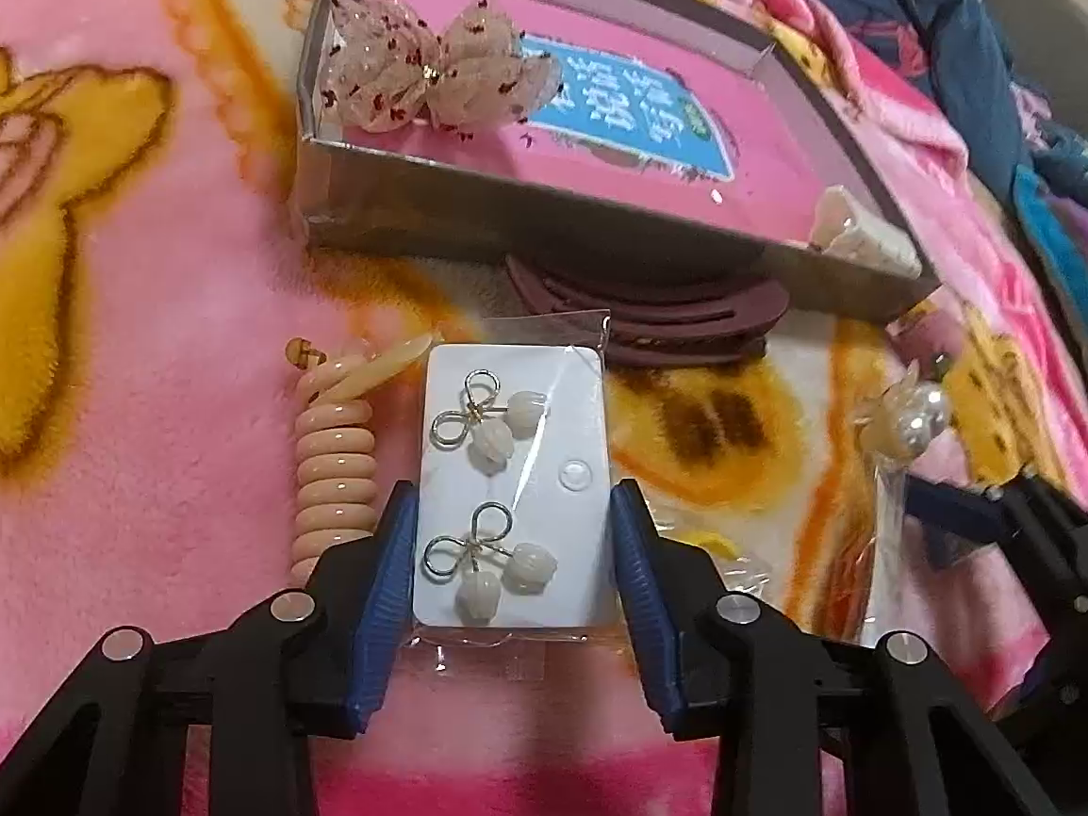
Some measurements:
Do you think the white bagged earring card is narrow enough for the gripper fingers if they open to 7.9 centimetres? Answer yes or no.

yes

So if the white bagged earring card at (515,480) were to go to where the grey cardboard tray at (363,199) is, what's that move in the camera's left/right, up/down and forward/back?

left by 4.0 centimetres, up by 6.7 centimetres, forward by 2.9 centimetres

